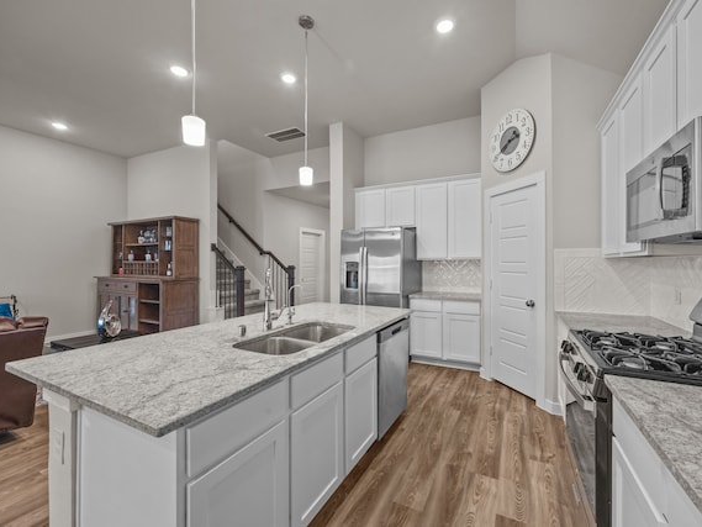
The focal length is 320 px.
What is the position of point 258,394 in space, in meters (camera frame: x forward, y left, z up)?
(1.26, 0.35, -0.50)

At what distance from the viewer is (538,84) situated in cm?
292

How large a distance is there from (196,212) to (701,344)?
599 centimetres

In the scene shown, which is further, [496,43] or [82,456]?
[496,43]

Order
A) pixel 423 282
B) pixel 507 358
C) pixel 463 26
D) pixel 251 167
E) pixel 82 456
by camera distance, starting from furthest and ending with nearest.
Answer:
1. pixel 251 167
2. pixel 423 282
3. pixel 507 358
4. pixel 463 26
5. pixel 82 456

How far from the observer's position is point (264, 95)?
12.9 ft

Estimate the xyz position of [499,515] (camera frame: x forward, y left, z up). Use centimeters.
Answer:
(168, -80, -135)

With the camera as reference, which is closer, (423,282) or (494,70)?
(494,70)

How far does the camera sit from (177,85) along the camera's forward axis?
12.5 feet

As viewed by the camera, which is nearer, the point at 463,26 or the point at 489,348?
the point at 463,26

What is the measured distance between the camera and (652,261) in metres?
2.40

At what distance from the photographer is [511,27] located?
8.86ft

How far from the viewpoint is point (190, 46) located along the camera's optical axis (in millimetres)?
3067

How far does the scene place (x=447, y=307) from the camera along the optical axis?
3936mm

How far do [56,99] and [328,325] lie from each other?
185 inches

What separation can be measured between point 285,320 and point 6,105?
506 centimetres

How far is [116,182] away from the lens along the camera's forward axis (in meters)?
6.37

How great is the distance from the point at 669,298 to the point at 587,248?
67cm

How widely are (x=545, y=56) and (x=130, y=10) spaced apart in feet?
11.5

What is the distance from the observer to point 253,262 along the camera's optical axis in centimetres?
655

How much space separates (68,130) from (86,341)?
326cm

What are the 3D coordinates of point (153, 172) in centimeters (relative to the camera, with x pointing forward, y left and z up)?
(611, 359, 167)

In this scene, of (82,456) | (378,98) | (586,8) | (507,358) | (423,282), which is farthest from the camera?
(423,282)
